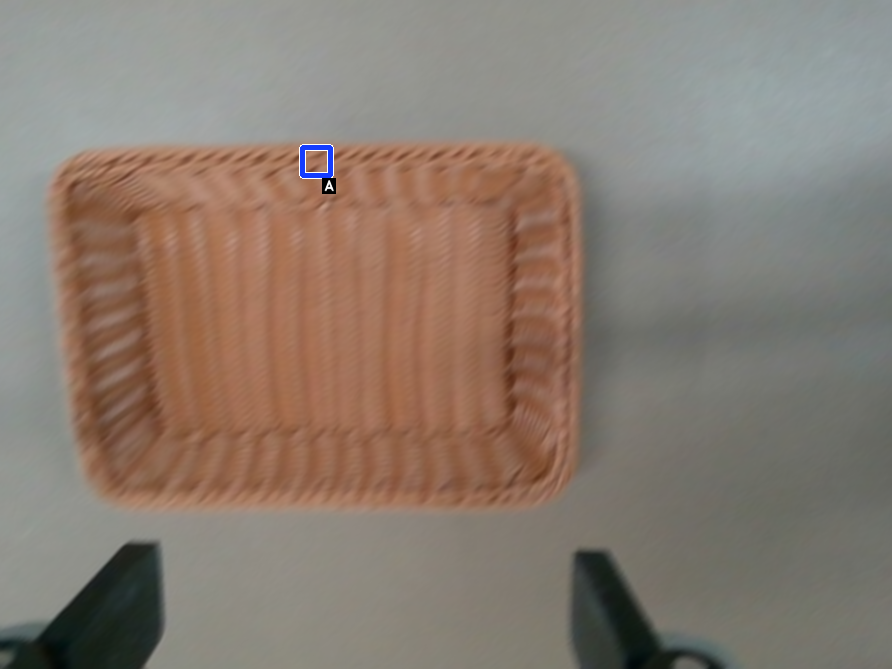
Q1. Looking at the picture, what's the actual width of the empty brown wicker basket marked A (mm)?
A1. 241 millimetres

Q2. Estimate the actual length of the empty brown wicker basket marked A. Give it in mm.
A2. 342 millimetres

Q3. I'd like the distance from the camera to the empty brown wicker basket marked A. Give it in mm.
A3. 443 millimetres

